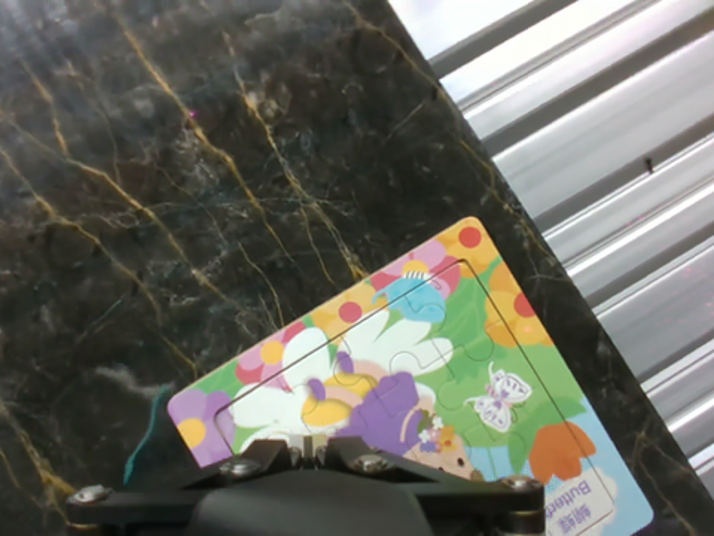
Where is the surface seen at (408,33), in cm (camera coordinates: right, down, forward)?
(2.1, -9.8, 28.2)

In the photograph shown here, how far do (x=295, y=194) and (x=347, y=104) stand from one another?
43mm

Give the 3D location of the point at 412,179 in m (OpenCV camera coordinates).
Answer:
(0.023, -0.037, 0.281)

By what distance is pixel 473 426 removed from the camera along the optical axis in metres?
0.279

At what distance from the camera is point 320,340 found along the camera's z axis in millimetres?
272

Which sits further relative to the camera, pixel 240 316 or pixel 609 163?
pixel 609 163

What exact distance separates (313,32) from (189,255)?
0.105 m

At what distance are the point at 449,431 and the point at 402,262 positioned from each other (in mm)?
71

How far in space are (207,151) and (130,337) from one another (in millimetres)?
81

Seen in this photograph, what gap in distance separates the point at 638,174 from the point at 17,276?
0.860 ft

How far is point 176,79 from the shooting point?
26.9cm

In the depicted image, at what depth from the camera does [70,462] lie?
262 mm

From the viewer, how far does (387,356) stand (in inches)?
10.82

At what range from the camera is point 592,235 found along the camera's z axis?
0.295 meters

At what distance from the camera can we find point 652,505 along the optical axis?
0.294 m

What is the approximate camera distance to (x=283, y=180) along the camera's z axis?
0.274 metres

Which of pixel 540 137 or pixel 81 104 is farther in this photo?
pixel 540 137

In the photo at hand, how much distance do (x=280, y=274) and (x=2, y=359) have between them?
0.375 feet

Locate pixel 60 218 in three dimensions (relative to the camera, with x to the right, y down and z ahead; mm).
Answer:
(-118, -20, 262)

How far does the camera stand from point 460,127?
0.284 m

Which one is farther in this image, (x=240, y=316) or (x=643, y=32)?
(x=643, y=32)
